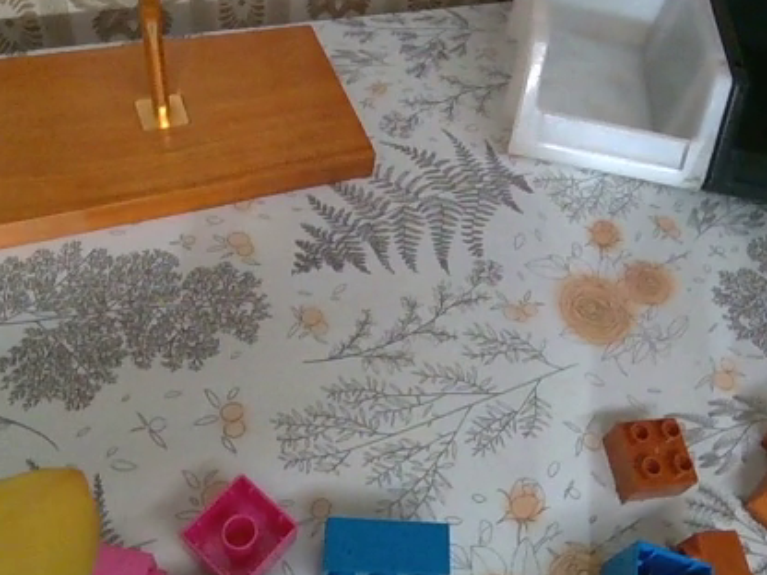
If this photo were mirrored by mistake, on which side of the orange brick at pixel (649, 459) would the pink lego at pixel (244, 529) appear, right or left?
Right

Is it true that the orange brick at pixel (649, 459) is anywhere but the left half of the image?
Yes

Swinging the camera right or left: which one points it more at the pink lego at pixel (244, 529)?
Left

